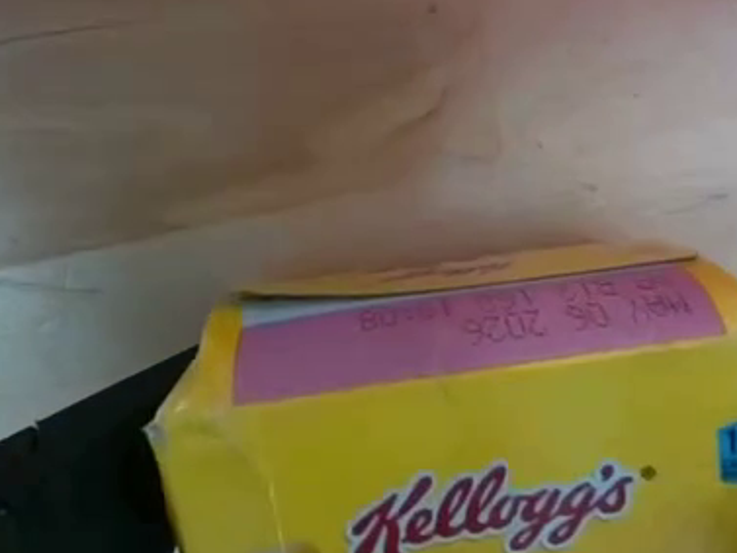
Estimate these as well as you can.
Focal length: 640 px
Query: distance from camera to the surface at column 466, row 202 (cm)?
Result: 10.2
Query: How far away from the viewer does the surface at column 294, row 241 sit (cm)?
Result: 10.2
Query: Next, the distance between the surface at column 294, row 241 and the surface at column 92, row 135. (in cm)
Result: 3.4
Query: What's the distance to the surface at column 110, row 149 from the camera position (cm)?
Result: 9.8
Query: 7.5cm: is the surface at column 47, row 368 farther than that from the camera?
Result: Yep
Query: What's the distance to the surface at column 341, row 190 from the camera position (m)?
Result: 0.101
